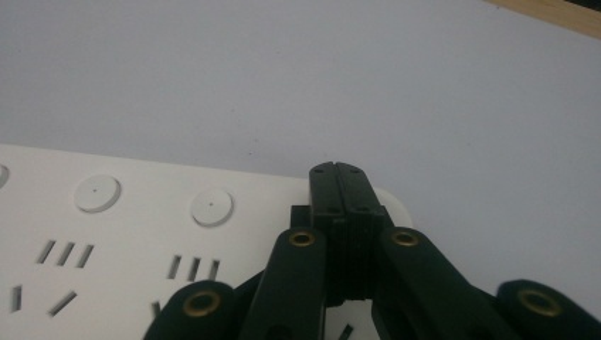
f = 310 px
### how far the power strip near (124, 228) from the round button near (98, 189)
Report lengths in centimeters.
1.9 centimetres

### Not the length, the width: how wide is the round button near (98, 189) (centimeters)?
1.5 centimetres

